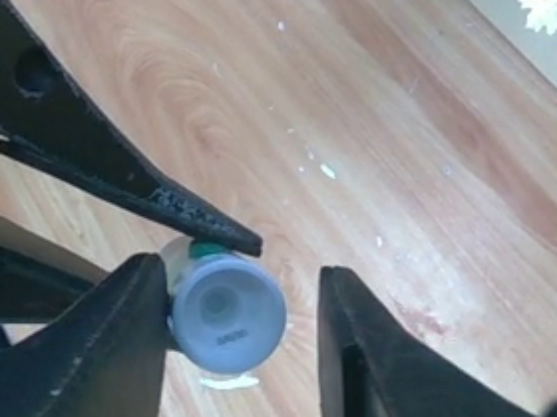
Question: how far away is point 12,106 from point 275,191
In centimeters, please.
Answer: That's roughly 24.6 centimeters.

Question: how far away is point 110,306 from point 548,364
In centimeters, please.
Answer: That's roughly 22.6 centimeters.

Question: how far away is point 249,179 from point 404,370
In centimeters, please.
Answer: That's roughly 29.4 centimeters.

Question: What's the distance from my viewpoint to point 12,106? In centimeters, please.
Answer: Its depth is about 13.4 centimeters.

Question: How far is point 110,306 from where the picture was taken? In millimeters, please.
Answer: That's 119 millimeters.

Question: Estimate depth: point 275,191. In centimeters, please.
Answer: Its depth is about 37.7 centimeters.

